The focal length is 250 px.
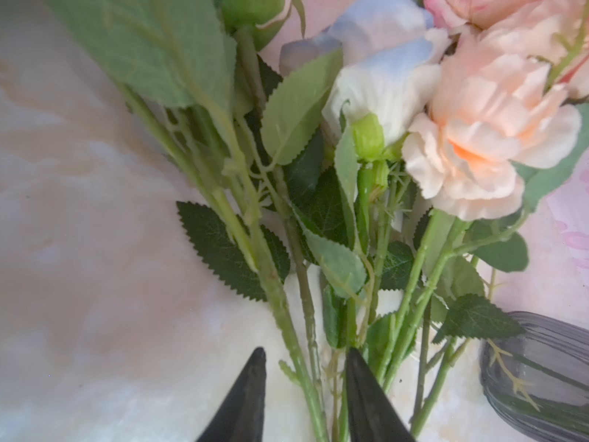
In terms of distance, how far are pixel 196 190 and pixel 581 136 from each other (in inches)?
6.32

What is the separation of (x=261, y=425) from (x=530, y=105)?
0.456 ft

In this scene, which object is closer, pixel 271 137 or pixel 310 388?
pixel 271 137

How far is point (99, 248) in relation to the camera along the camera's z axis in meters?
0.09

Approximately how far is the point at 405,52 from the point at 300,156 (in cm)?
5.0

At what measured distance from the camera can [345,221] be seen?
105 millimetres

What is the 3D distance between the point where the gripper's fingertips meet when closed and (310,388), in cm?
2.6

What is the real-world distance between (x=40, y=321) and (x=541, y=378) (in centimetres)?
32.1

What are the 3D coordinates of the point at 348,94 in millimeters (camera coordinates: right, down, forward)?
(20, -42, 88)

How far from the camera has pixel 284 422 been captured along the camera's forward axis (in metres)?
0.13

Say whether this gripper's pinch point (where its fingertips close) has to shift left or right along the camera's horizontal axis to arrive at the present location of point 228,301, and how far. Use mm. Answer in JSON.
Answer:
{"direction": "left", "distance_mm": 33}

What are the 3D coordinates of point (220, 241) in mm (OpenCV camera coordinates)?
(-30, 8, 103)

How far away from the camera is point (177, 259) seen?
10.3 cm

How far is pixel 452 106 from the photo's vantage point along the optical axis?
0.09m

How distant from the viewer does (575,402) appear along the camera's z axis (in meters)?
0.18

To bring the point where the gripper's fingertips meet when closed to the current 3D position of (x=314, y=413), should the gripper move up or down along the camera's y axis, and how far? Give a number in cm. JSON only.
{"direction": "down", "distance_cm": 3.3}

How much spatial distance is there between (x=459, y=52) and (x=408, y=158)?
0.04 m

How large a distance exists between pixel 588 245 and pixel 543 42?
51.5cm

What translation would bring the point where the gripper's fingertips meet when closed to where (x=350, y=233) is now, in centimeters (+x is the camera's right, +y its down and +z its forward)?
(2.0, -4.6, 0.9)

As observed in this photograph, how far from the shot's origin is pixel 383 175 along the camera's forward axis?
118mm

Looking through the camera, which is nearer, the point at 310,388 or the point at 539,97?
the point at 539,97

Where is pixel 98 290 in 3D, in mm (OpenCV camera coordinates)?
(-70, 23, 91)

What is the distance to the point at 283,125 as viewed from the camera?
8.8 centimetres

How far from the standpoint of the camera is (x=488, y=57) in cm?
8.5

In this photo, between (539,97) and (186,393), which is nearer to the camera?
(539,97)
